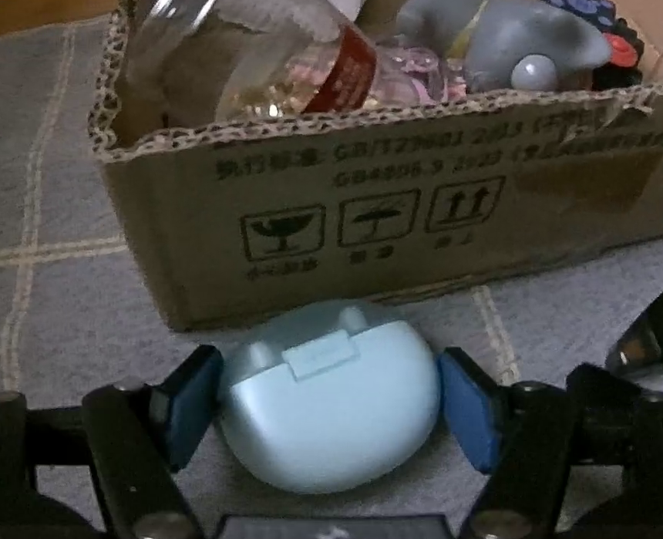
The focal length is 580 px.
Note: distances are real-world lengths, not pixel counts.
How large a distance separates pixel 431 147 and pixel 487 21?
0.074 metres

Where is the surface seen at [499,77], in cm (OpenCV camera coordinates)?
(5.3, -6.0, 17.0)

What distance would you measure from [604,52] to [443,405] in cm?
12.0

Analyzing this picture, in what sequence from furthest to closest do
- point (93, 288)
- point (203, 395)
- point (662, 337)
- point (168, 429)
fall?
point (93, 288), point (662, 337), point (203, 395), point (168, 429)

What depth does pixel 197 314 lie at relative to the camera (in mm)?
163

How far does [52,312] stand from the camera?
17.1 cm

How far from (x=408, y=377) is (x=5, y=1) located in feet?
1.035

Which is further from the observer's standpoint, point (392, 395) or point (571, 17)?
point (571, 17)

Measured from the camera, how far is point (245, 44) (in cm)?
11.4

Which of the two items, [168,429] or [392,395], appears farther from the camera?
[392,395]

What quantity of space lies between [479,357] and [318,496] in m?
0.064

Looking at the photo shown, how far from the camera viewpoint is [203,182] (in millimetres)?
119

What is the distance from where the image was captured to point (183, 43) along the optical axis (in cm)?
11.3

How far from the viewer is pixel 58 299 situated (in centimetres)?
17.4

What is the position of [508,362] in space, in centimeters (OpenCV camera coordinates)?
(5.4, 2.9, 17.1)

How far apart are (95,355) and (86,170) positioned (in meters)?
0.079

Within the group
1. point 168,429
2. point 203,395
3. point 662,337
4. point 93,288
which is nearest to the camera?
point 168,429

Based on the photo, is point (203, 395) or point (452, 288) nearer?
point (203, 395)

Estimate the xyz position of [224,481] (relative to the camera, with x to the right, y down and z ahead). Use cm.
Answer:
(-2.9, 5.8, 14.7)

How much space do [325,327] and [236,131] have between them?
0.053 meters

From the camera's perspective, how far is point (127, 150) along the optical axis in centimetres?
10.9

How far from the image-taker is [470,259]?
0.171 m

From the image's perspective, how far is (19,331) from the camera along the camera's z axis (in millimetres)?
166
